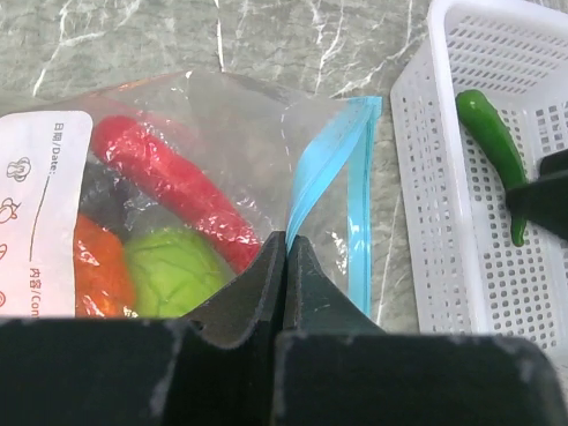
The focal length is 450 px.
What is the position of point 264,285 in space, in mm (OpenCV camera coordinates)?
(-4, 16, 100)

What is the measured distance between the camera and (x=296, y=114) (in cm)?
36.6

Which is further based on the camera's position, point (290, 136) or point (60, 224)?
point (290, 136)

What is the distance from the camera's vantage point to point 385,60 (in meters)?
0.420

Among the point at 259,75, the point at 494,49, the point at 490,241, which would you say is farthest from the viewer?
the point at 490,241

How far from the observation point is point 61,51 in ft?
0.989

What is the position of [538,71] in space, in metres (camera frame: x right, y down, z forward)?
(0.257, -0.143, 0.433)

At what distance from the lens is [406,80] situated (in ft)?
1.221

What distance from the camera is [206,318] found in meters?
0.082

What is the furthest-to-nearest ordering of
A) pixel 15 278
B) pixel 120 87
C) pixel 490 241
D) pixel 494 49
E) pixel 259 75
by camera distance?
pixel 490 241, pixel 494 49, pixel 259 75, pixel 120 87, pixel 15 278

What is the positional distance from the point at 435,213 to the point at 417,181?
1.55 inches

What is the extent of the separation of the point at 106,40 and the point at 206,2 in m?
0.085

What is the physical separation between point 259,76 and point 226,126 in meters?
0.053

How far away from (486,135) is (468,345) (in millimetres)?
438

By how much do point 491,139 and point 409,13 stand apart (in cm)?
15.3

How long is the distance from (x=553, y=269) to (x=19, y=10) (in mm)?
523

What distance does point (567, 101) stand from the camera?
1.488 ft

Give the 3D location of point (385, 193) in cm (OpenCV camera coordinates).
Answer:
(8.9, -1.8, 39.5)

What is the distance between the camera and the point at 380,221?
0.388 meters

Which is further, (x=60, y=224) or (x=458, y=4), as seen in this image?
(x=458, y=4)

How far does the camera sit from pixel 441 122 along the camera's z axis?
31.3 cm

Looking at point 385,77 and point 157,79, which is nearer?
point 157,79

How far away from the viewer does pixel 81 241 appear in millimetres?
222
